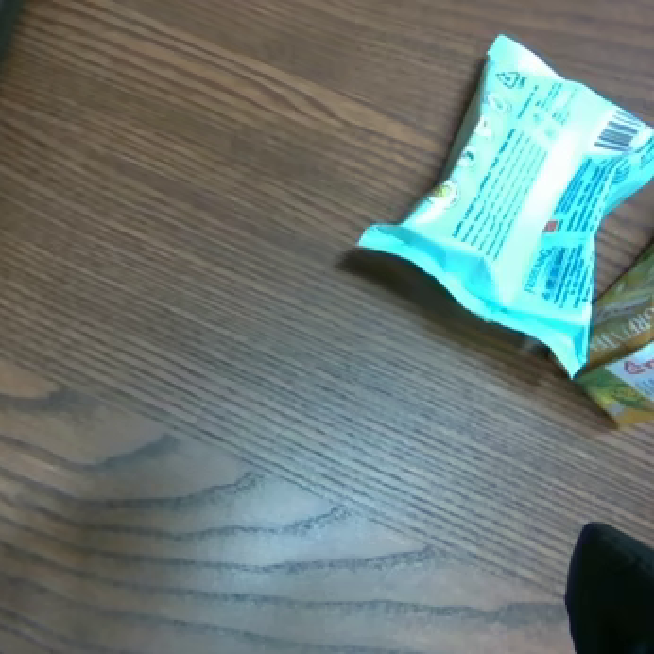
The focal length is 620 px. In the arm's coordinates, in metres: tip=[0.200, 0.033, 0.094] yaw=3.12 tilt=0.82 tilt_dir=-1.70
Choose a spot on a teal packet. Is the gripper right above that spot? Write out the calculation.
Teal packet: at (556, 157)
Where the gripper would land: (196, 564)
Offset right in the picture ~ 0.128 m
Offset up in the picture ~ 0.143 m
Picture right, in the arm's axes = (cos(yaw), sin(yaw)) = (cos(3.12), sin(3.12)) = (-1.000, 0.022)
Picture up, in the arm's axes = (-sin(yaw), cos(yaw)) = (-0.022, -1.000)
Move = offset right * picture right + offset up * picture up = 0.128 * (-1.000, 0.022) + 0.143 * (-0.022, -1.000) = (-0.131, -0.140) m
Goal = tip + move = (0.200, 0.033) + (-0.131, -0.140) = (0.069, -0.107) m
Distance to move = sqrt((-0.131)**2 + (-0.140)**2) = 0.192 m
Lined up (within 0.02 m)? 0.192 >= 0.02, so no
